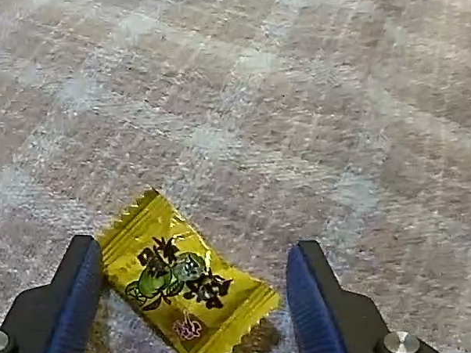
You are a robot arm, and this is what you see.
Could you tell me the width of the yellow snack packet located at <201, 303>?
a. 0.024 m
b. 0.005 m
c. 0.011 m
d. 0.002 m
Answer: a
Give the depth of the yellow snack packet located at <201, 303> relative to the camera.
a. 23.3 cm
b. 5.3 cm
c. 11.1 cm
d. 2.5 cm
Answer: c
